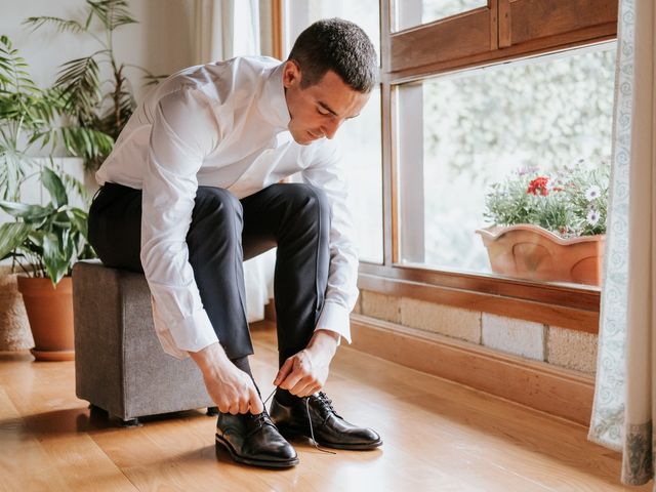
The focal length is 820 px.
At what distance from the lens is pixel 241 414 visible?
1.67m

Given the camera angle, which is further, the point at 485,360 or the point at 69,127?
the point at 69,127

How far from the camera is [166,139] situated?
1612mm

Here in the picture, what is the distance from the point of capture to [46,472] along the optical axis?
1.64 meters

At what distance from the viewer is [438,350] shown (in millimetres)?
2449

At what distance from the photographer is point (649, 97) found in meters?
1.41

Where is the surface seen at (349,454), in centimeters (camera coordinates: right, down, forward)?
(4, 44, 173)

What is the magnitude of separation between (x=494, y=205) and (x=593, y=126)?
0.35 m

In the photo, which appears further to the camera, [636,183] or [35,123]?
[35,123]

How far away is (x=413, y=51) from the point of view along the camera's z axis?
257 cm

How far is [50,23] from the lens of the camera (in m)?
3.50

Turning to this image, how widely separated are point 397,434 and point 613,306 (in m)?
0.59

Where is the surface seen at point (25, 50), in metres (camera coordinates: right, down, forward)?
(-1.27, -0.82, 3.44)

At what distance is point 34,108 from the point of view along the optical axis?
10.3 feet

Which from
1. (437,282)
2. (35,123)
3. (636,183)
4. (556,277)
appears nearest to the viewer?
(636,183)

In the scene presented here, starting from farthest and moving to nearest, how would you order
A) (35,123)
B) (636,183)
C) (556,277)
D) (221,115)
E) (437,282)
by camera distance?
(35,123) > (437,282) > (556,277) > (221,115) > (636,183)

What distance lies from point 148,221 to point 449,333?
3.85ft

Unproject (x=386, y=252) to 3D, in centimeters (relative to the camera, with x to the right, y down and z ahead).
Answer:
(20, 2, 276)

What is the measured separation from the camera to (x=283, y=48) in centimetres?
329

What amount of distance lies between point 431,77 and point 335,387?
991mm

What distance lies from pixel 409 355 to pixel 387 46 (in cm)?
100

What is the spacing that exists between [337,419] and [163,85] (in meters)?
0.81
